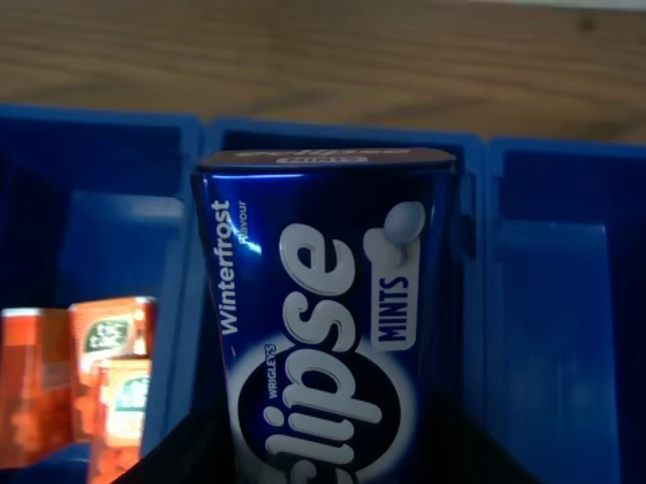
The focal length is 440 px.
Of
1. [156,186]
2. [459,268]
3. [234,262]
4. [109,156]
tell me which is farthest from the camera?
[156,186]

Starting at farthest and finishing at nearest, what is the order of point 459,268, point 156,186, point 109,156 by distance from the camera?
point 156,186
point 109,156
point 459,268

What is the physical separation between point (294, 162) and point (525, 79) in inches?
9.62

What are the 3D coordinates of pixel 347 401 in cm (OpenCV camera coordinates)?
(0.4, 2.4, 6.5)

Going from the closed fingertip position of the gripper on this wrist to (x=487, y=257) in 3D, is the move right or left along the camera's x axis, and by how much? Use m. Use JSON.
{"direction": "right", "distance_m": 0.053}

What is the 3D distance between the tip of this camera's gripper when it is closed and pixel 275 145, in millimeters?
94

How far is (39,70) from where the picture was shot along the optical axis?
258mm

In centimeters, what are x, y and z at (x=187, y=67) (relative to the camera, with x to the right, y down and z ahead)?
(-7.8, -10.1, 25.8)

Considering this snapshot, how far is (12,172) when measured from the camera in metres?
0.195

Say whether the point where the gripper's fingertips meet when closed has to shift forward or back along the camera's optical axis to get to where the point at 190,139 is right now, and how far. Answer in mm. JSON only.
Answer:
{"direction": "forward", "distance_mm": 65}

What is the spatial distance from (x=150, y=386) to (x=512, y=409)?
0.169 m

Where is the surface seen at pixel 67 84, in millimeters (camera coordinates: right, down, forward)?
(-145, -90, 256)

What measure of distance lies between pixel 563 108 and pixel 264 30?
0.594ft

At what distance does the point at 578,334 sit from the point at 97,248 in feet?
0.831

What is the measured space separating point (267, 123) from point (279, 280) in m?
0.114

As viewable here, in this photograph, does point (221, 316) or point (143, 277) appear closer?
point (221, 316)

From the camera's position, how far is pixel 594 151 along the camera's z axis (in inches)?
6.25

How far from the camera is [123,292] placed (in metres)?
0.229

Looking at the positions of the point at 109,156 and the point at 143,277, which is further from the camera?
the point at 143,277

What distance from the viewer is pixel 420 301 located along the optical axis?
6.3cm

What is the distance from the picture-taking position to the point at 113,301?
8.19 inches

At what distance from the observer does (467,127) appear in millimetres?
249

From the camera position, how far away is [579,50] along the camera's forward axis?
0.259m

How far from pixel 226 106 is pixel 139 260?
98 mm

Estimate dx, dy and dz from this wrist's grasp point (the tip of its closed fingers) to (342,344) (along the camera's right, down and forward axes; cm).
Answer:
(-0.1, -1.7, -3.6)

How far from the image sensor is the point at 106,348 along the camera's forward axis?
0.201 meters

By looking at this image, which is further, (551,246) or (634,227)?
(551,246)
